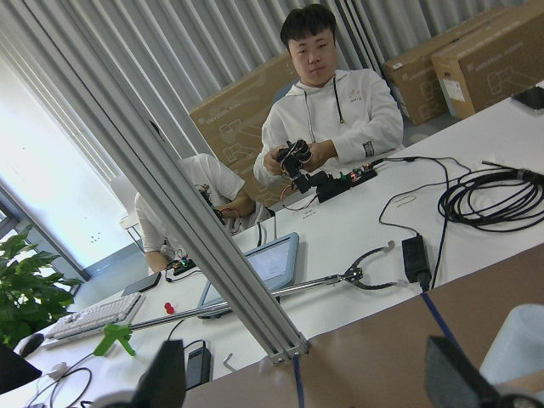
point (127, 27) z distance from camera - 300 cm
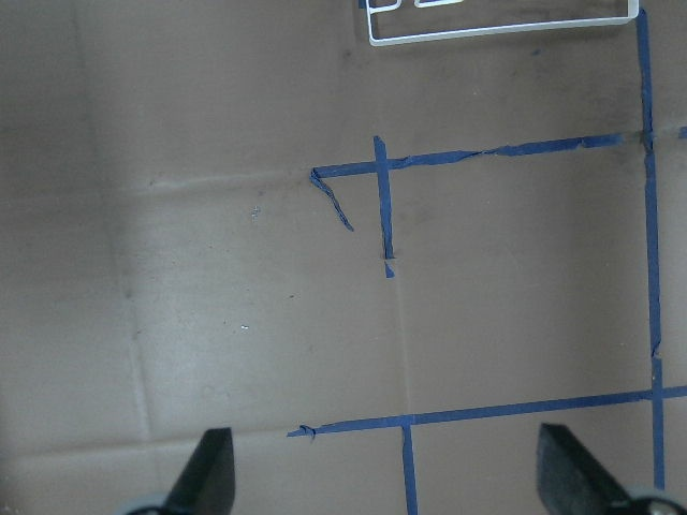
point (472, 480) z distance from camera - 48 cm
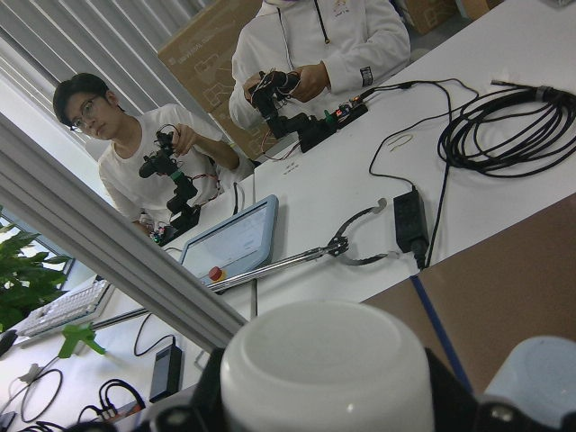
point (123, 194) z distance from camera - 159 cm
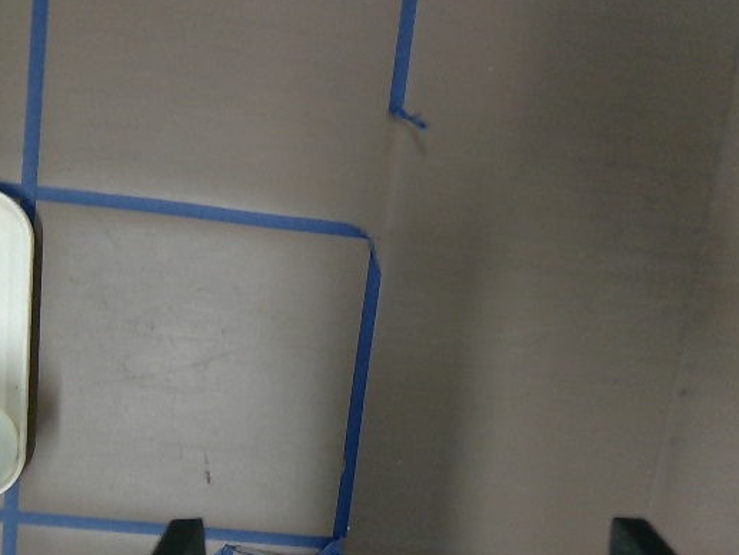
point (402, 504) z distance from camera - 49 cm
